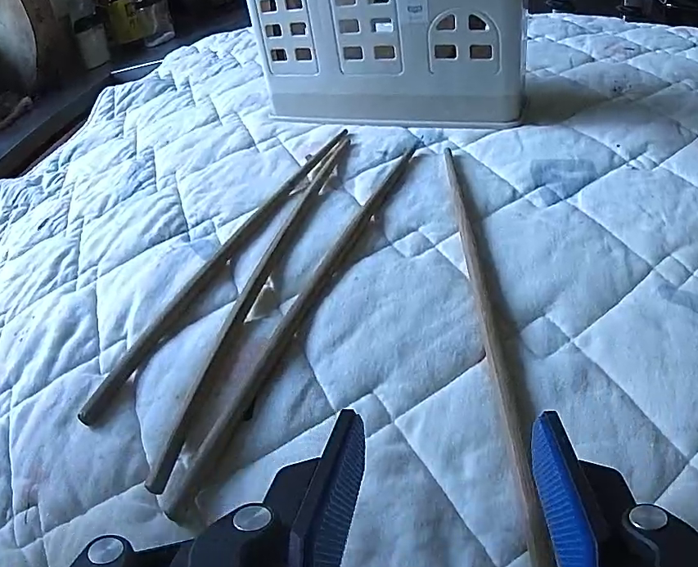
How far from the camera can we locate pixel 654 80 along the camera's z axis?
34.1cm

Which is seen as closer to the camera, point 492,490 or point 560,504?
point 560,504

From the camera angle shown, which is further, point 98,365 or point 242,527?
point 98,365

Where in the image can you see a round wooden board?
(8,16)

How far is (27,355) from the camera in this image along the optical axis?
9.18 inches

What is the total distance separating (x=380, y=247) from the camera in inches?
9.40

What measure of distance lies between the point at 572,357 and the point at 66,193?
0.40 m

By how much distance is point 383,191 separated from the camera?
267 millimetres

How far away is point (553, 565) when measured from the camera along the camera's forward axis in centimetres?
12.0

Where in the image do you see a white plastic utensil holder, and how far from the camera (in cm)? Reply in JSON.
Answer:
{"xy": [393, 24], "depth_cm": 28.5}

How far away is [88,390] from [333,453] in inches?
6.24

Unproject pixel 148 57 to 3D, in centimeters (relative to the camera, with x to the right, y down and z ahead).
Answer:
(-37.4, -39.7, 79.1)

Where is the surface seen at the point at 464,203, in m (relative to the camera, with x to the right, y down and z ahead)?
(0.058, -0.041, 0.248)

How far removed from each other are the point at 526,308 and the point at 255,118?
0.918 feet

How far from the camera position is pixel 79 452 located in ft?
0.60

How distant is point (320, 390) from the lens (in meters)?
0.18

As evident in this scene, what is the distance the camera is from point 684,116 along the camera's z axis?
0.29 meters

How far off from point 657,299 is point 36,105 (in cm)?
99.8

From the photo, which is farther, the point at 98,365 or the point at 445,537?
the point at 98,365
